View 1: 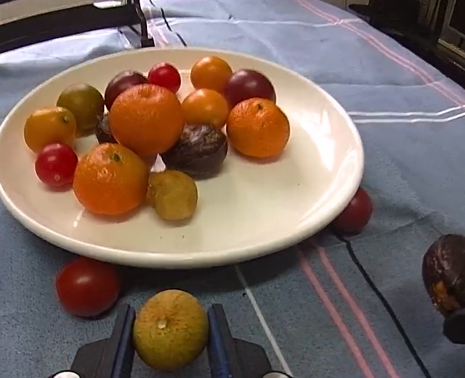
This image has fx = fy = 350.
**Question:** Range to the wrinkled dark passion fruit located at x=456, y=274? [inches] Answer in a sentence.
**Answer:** The wrinkled dark passion fruit located at x=456, y=274 lies at roughly 4.8 inches from the camera.

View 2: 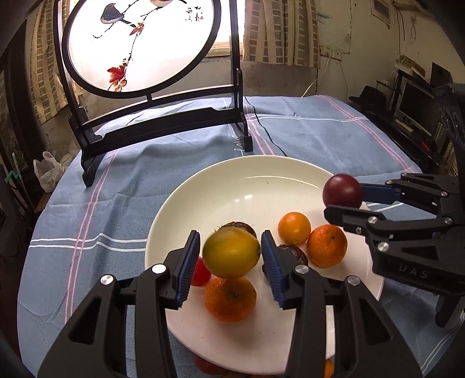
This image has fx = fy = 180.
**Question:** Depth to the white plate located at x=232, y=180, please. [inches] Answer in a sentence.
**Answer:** The white plate located at x=232, y=180 appears at a camera distance of 9.5 inches.

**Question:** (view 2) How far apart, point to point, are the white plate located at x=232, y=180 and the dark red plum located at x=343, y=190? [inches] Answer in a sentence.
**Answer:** From the white plate located at x=232, y=180 to the dark red plum located at x=343, y=190 it is 5.7 inches.

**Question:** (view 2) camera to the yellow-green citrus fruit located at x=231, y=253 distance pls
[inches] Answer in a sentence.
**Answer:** The distance from the camera to the yellow-green citrus fruit located at x=231, y=253 is 4.0 inches.

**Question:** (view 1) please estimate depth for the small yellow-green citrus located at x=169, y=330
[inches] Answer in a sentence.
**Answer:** The small yellow-green citrus located at x=169, y=330 lies at roughly 3.9 inches from the camera.

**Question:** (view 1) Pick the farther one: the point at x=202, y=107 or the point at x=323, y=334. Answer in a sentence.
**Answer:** Between the point at x=202, y=107 and the point at x=323, y=334, the object deeper in the scene is the point at x=202, y=107.

